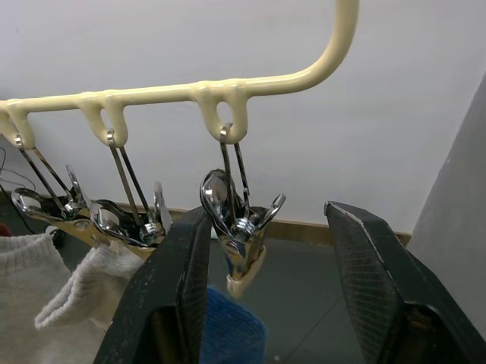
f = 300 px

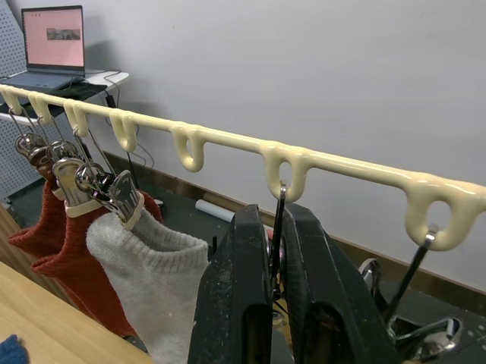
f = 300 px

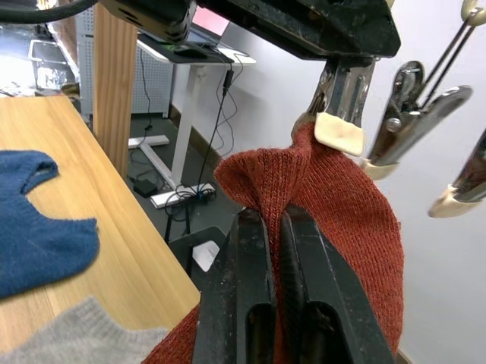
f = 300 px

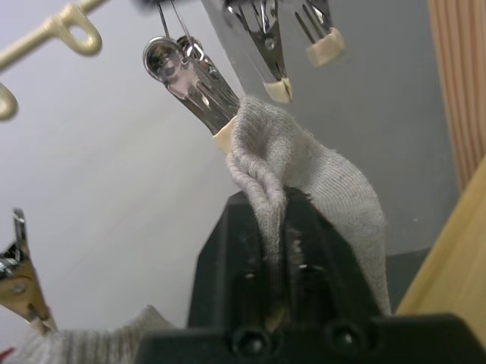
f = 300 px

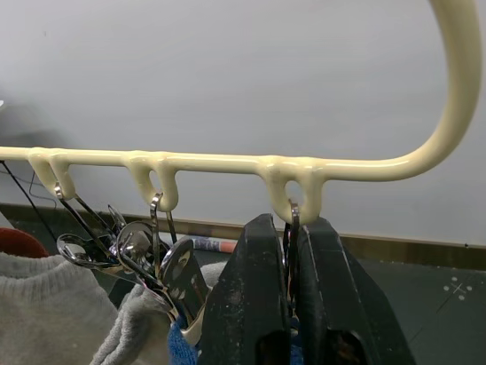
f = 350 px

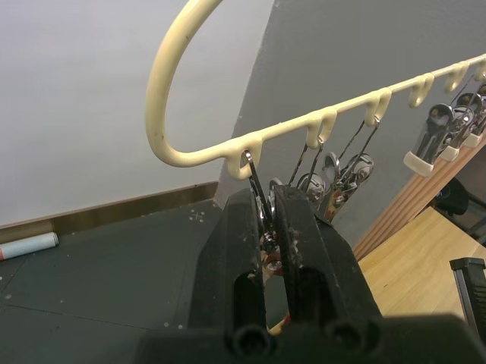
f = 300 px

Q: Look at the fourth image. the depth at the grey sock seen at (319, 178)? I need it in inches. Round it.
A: 4
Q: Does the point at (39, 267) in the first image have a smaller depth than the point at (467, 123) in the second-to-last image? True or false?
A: False.
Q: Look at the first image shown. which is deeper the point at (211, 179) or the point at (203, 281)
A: point at (211, 179)
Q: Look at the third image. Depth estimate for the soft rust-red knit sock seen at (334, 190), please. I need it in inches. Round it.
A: 4
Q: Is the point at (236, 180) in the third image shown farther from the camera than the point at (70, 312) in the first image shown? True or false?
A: False.
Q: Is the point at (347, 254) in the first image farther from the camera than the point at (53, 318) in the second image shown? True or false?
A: False.
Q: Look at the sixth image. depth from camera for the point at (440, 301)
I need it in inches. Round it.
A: 15
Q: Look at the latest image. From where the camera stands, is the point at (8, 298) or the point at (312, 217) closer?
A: point at (312, 217)
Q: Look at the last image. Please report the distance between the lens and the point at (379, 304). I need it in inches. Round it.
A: 14
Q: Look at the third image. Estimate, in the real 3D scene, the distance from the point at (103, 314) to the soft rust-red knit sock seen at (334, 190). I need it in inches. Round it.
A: 8
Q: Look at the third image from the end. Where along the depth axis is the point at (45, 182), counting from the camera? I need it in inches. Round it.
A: 28
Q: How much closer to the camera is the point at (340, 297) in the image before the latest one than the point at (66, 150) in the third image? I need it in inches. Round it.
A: 13
